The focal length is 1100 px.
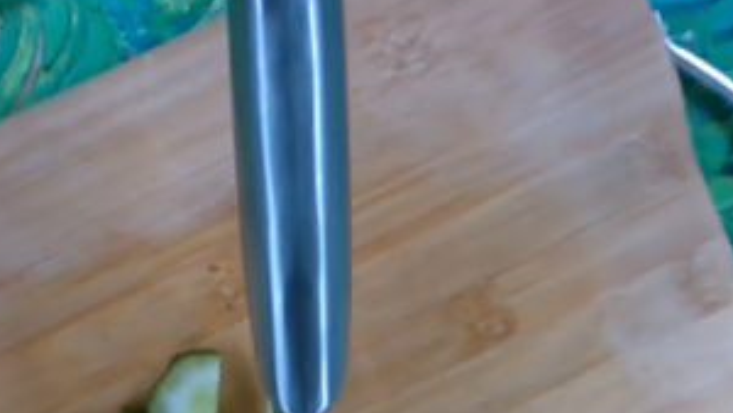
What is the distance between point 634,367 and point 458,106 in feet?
0.307

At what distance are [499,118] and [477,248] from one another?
3.7cm

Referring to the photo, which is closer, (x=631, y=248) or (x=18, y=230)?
(x=18, y=230)

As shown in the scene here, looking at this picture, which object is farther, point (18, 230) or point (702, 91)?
point (702, 91)

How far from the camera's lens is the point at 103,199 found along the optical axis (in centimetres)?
30.4

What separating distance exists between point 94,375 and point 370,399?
8.0 cm

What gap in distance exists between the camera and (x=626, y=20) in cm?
31.4

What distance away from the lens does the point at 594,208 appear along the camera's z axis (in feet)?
1.049

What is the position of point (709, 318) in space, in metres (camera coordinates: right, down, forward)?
(0.101, 0.033, 0.328)

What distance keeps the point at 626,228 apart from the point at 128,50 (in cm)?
15.2

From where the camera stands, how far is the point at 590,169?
31.8cm

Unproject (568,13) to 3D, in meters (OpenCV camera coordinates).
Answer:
(0.056, -0.053, 0.312)

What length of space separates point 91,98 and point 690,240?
175 mm

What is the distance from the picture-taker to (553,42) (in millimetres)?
313

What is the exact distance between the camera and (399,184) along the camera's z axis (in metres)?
0.313

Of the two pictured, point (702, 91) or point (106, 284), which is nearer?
point (106, 284)

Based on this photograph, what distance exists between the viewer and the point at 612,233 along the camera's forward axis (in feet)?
1.054

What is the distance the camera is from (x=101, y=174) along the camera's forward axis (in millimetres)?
303

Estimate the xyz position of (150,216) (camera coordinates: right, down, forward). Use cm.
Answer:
(-6.0, 0.3, 30.6)

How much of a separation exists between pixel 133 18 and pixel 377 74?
71 mm

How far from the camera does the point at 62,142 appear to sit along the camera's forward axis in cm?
30.1
